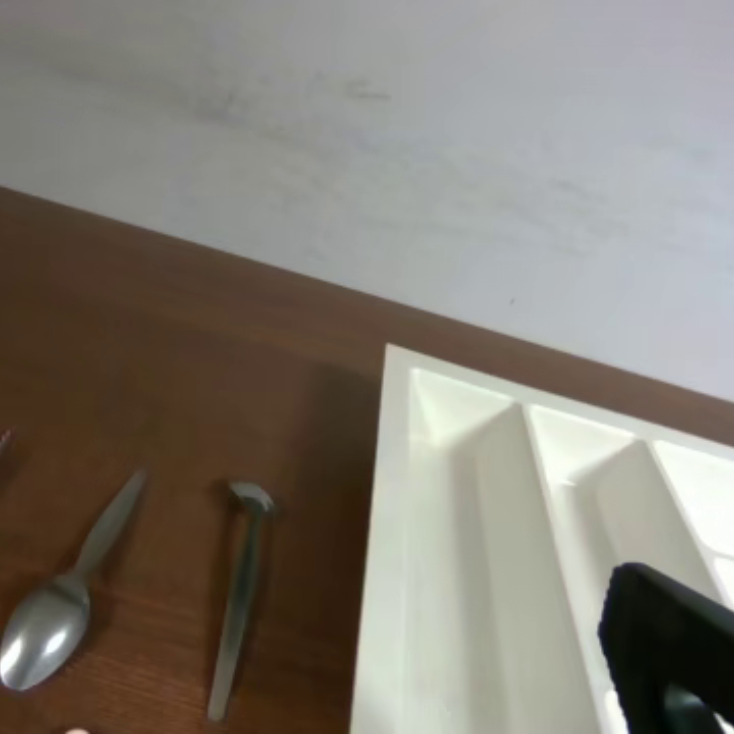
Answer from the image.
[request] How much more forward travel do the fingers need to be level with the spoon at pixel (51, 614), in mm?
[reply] 118 millimeters
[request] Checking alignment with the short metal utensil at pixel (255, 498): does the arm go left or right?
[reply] left
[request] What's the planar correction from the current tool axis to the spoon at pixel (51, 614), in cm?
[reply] left by 9.5 centimeters and down by 12.8 centimeters
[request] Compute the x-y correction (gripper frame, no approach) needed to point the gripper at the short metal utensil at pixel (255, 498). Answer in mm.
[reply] left by 22 millimeters and down by 147 millimeters
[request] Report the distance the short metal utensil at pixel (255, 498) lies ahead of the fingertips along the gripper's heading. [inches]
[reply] 8.6 inches
